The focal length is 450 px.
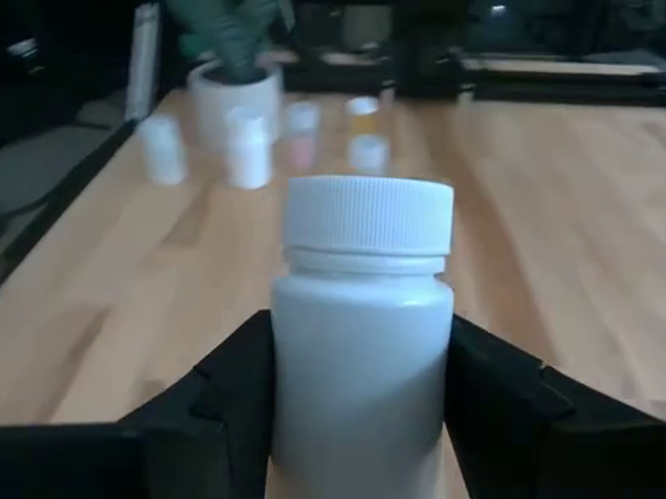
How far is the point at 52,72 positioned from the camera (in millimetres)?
666

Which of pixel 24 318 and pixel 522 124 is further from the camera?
pixel 522 124

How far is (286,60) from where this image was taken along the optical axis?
0.667m

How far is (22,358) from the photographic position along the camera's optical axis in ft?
0.920

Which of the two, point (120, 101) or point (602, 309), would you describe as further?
point (120, 101)

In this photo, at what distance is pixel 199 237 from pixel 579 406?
0.354 m

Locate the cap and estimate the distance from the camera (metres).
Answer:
(368,215), 0.083 metres

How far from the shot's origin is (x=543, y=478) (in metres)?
0.061

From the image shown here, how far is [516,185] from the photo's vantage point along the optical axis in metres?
0.461

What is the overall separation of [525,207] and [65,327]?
399mm

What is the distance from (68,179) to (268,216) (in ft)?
0.722

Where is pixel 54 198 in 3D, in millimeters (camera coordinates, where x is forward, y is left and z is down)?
(415, 264, -48)

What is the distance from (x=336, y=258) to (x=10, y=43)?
771mm

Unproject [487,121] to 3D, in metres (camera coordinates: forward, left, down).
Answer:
(0.579, -0.198, -0.165)

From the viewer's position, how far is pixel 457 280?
1.144 feet

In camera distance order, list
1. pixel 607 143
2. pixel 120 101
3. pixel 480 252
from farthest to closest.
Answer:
1. pixel 120 101
2. pixel 607 143
3. pixel 480 252

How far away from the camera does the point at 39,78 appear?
662 mm

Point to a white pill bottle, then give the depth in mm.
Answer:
(362, 333), 83 mm

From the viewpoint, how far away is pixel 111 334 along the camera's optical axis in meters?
0.298
